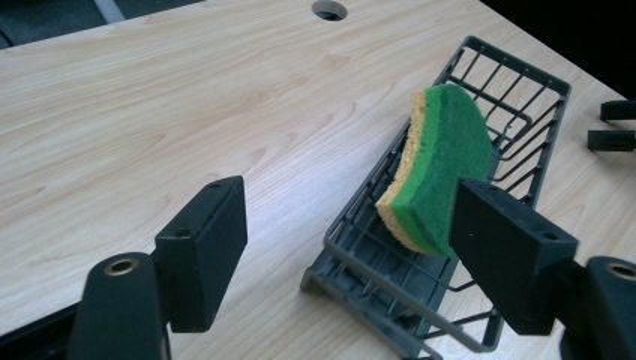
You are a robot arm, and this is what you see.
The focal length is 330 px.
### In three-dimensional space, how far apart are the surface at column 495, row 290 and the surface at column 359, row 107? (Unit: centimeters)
30

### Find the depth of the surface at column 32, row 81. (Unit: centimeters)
31

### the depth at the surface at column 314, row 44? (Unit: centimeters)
40

